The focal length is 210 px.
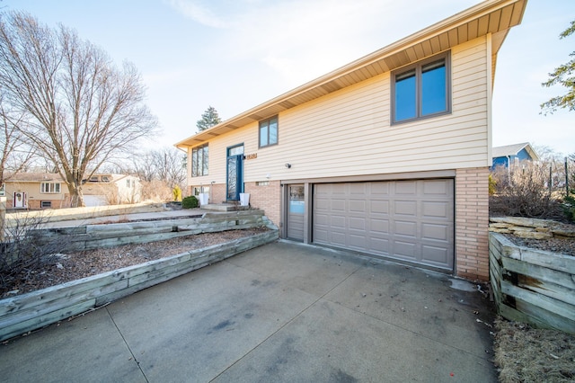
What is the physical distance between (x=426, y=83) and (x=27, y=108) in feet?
55.4

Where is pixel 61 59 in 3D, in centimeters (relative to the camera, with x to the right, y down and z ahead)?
(-1197, -697, 1104)

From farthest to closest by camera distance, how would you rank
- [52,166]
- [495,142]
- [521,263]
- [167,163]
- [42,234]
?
1. [167,163]
2. [495,142]
3. [52,166]
4. [42,234]
5. [521,263]

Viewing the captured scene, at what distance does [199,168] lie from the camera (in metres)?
12.4

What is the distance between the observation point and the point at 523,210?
425 centimetres

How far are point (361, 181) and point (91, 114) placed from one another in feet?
50.9

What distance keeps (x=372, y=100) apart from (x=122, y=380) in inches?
268

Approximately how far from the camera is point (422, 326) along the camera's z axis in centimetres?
283

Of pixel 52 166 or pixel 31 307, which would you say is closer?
pixel 31 307

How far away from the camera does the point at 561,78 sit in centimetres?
889

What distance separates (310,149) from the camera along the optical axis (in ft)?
22.8

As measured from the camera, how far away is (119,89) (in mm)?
12766

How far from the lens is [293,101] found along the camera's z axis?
7.05 metres

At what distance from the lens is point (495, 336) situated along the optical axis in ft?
8.41

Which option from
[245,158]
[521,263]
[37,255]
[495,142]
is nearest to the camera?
[521,263]

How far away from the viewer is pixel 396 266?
4980mm

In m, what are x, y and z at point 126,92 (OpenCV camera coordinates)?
(-10.00, -6.16, 12.92)

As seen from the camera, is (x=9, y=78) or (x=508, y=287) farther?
(x=9, y=78)

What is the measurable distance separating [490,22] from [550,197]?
3616 millimetres

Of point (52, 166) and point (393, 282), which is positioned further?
point (52, 166)

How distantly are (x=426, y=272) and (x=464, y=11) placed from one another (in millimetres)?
5250

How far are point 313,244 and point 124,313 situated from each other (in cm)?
497

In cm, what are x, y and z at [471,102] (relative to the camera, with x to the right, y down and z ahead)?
(379, -183, 430)
